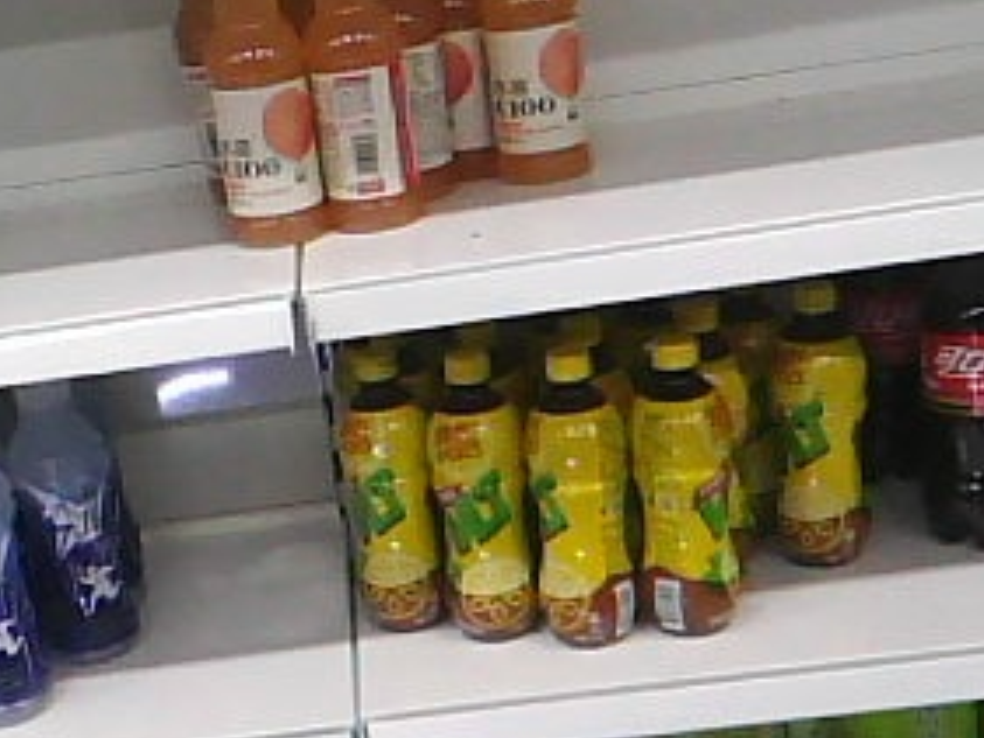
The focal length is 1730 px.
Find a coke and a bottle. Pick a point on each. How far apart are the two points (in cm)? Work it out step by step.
Coke: at (978, 306), depth: about 116.9 cm
Bottle: at (527, 8), depth: about 113.7 cm
Offset in the image plane: about 36.2 cm
Depth offset = 116.9 - 113.7 = 3.2 cm
Distance = sqrt(offset in the image plane^2 + depth offset^2) = sqrt(36.2^2 + 3.2^2) = 36.3 cm
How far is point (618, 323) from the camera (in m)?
1.152
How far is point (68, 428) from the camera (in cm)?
122.7
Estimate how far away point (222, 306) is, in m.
1.024
